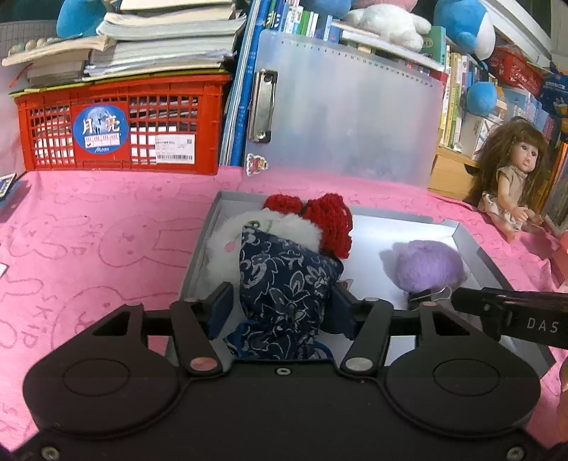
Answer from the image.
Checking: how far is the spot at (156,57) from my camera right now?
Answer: 260 millimeters
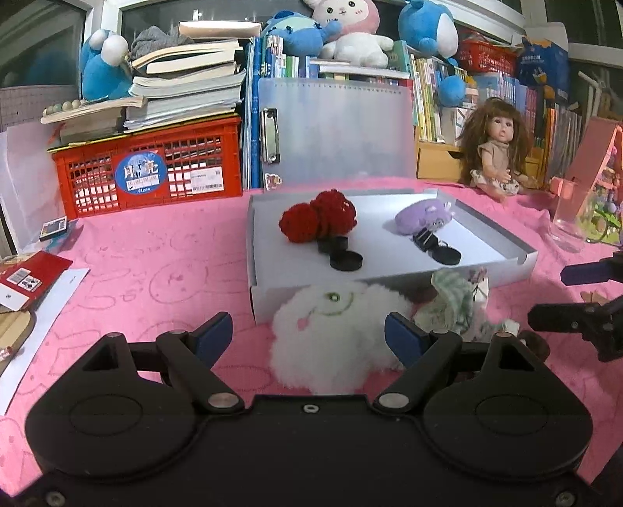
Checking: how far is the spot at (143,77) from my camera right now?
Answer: 381 millimeters
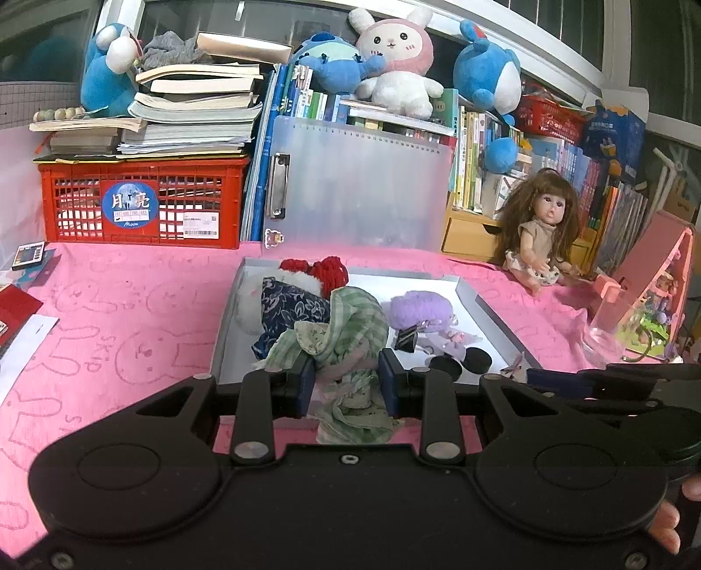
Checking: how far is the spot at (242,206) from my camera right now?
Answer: 508 millimeters
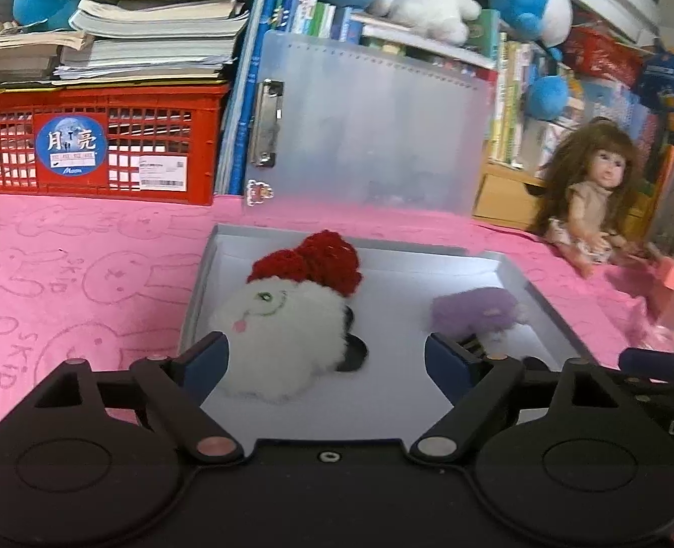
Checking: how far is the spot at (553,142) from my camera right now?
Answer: 521 millimeters
